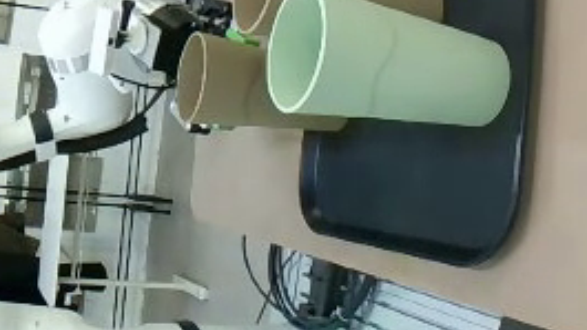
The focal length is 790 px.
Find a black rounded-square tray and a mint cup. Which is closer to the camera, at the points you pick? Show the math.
Black rounded-square tray: at (433, 191), depth ≈ 62.6 cm
Mint cup: at (348, 54), depth ≈ 48.1 cm
Compare the depths: 48.1 < 62.6
Answer: mint cup
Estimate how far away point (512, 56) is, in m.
0.54
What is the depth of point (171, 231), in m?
4.27
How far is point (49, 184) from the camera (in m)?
3.69
